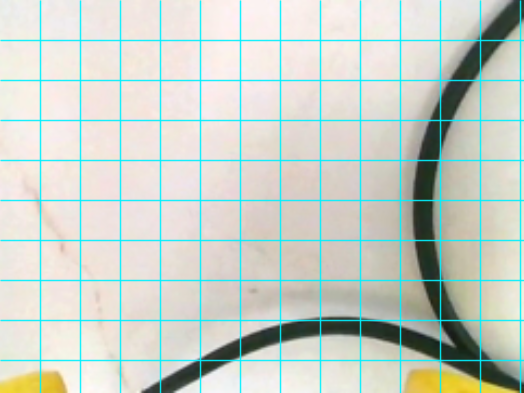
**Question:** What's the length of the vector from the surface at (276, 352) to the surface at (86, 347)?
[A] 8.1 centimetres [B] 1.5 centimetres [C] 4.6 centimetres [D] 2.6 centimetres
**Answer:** [C]

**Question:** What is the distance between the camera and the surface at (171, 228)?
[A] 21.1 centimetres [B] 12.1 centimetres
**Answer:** [B]

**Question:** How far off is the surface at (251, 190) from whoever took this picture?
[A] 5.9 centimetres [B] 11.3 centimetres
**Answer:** [B]

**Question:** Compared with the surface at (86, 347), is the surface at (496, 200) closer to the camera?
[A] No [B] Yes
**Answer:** [B]

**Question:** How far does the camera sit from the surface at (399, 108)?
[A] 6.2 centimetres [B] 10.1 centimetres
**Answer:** [B]

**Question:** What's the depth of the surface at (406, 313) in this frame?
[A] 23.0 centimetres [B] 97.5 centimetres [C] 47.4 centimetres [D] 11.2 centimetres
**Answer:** [D]

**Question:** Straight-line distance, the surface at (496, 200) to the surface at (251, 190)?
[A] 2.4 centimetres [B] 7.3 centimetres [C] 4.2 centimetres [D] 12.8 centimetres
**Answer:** [C]

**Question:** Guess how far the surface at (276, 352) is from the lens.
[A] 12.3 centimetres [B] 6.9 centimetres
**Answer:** [A]

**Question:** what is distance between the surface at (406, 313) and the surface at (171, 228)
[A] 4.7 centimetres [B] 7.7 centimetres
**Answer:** [A]

